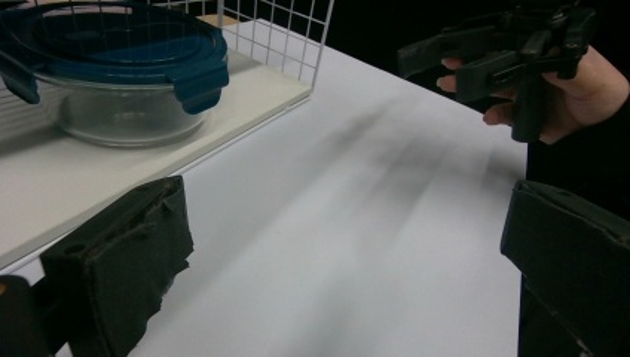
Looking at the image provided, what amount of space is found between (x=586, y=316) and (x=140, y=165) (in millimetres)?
252

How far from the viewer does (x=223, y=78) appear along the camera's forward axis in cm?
23.7

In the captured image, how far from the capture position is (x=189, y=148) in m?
0.263

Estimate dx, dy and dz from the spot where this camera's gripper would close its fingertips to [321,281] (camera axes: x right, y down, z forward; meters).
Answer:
(-0.005, 0.061, 0.098)

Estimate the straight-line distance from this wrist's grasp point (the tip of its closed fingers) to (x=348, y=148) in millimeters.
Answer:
233

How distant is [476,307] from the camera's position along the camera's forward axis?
0.730ft

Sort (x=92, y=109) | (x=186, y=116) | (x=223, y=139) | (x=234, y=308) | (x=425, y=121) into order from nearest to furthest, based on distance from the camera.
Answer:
(x=234, y=308)
(x=92, y=109)
(x=186, y=116)
(x=223, y=139)
(x=425, y=121)

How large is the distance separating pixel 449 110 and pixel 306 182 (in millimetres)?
306

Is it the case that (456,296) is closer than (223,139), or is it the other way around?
(456,296)

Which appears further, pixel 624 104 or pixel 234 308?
pixel 624 104

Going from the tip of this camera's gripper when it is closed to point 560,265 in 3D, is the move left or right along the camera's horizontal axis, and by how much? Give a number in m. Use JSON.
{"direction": "right", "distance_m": 0.044}

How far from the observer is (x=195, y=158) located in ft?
0.871

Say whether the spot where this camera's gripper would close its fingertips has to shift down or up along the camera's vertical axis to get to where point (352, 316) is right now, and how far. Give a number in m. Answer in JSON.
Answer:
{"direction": "down", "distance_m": 0.078}

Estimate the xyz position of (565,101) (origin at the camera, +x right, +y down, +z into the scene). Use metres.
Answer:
(0.214, -0.065, 0.271)

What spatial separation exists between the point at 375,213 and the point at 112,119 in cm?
21.1

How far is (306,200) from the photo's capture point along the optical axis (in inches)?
10.48

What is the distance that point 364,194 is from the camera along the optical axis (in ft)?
0.946

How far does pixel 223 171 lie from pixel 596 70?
11.77 inches

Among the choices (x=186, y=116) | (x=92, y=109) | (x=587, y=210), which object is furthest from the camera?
(x=186, y=116)

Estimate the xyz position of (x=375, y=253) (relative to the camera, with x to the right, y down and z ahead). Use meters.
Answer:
(0.046, 0.056, 0.239)

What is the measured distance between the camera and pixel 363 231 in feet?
0.833

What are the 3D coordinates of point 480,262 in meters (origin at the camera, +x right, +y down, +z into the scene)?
(0.134, 0.068, 0.256)

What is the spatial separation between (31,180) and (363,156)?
266mm

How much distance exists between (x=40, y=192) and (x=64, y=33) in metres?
0.112

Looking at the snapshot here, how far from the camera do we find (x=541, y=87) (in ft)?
0.887

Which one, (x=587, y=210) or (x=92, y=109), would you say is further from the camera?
(x=92, y=109)

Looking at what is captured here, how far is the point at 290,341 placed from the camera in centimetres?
17.8
